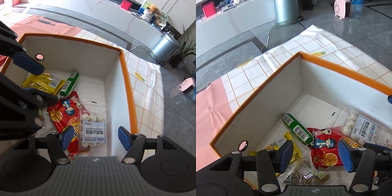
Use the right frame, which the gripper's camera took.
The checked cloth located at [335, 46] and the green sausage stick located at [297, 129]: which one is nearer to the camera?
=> the green sausage stick
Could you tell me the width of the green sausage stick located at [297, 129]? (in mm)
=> ~27 millimetres
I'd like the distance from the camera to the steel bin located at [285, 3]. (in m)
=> ~1.208 metres
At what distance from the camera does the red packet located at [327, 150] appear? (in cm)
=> ~24.2 centimetres
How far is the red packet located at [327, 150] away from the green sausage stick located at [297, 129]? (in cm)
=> ~6.3 centimetres
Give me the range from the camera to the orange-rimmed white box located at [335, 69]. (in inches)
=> ~9.7 inches
